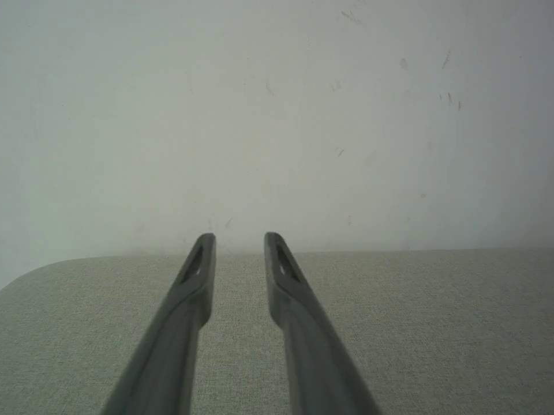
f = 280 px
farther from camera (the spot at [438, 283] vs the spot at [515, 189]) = The spot at [515, 189]
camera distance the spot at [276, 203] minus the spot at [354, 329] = 259 mm
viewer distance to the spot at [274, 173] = 510 mm
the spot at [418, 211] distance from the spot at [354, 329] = 361 mm
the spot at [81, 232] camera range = 549 mm
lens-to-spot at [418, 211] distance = 565 mm
